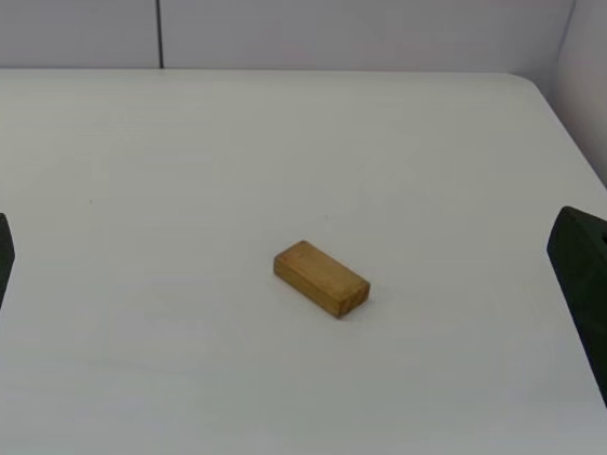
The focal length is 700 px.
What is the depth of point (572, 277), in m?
0.12
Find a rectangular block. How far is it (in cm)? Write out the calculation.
Location: (321, 278)
Edge pixels: (282, 252), (360, 305)
Size in the image = √((360 − 282)² + (305 − 252)²) = 94 px
Actual size ≈ 6.2 cm
Depth = focal length × actual size / size in the image = 700 × 6.2 / 94 = 46.2 cm
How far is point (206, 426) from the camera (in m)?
0.37
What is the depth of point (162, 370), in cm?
39.7
